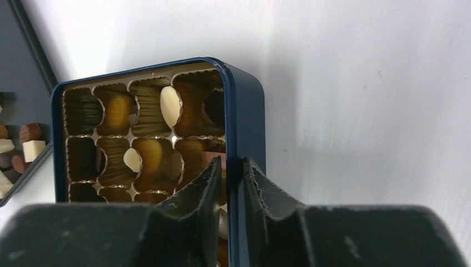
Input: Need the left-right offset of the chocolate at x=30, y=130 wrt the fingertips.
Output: left by 0.274 m
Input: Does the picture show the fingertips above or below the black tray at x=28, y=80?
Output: below
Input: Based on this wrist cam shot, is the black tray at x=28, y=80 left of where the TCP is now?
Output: yes
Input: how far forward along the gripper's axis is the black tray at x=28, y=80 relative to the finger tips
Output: 0.193 m
